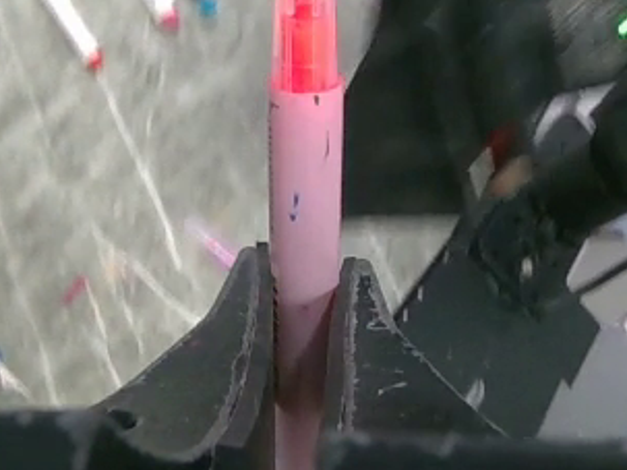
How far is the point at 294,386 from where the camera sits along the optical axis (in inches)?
3.55

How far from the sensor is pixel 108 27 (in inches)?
17.70

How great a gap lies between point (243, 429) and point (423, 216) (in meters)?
0.211

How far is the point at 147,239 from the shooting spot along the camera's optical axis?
16.30 inches

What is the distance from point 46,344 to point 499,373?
271 mm

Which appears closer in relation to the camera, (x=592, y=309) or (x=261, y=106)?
(x=261, y=106)

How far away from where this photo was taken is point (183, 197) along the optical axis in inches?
17.10

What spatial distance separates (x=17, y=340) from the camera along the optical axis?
36.2cm

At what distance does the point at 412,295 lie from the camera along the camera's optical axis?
497 millimetres

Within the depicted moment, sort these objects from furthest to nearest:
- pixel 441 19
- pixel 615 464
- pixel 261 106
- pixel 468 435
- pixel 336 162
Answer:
pixel 261 106, pixel 441 19, pixel 336 162, pixel 468 435, pixel 615 464

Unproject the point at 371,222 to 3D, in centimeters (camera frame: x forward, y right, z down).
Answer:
(28.9, 2.1, -0.5)

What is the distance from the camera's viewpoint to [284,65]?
0.111 meters

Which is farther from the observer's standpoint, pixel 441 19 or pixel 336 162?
pixel 441 19

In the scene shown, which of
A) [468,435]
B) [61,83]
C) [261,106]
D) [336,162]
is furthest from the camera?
[261,106]

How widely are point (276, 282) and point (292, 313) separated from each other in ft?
0.045

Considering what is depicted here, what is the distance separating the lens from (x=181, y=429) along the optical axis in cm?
7.7

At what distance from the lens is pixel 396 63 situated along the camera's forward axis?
0.255 metres

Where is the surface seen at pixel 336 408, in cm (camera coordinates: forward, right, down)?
(8.4, 0.2, 1.8)

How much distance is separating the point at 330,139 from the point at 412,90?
150mm

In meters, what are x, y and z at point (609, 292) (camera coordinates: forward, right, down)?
(0.590, 0.218, 0.042)

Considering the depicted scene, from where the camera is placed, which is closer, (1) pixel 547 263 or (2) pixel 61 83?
(2) pixel 61 83

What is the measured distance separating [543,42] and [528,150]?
0.113 ft

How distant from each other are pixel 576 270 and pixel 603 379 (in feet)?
0.257
